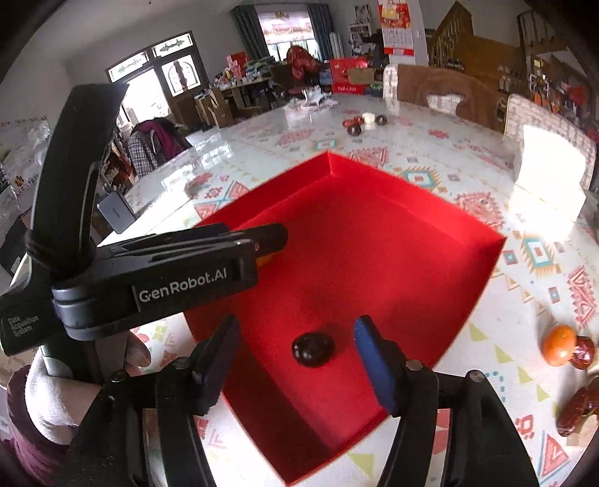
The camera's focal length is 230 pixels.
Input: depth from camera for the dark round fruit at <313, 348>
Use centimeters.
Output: 12.8 centimeters
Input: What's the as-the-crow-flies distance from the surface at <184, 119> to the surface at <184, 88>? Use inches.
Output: 28.4 inches
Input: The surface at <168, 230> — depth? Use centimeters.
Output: 29.6 centimeters
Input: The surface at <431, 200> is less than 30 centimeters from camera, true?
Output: yes
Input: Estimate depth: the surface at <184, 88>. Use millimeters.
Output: 3372 millimeters
